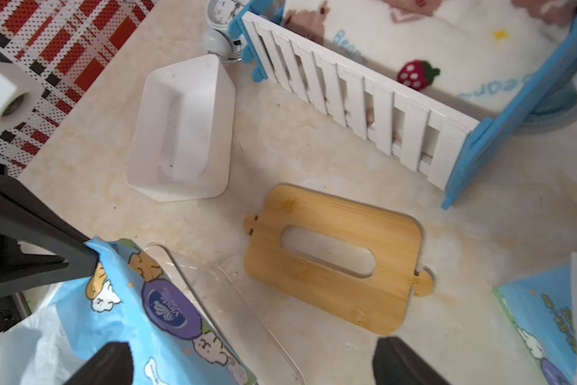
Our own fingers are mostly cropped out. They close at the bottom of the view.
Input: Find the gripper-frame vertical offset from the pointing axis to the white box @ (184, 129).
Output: Down: 4 centimetres
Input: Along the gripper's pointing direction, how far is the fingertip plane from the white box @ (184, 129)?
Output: 40 centimetres
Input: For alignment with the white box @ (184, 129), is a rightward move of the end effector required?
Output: No
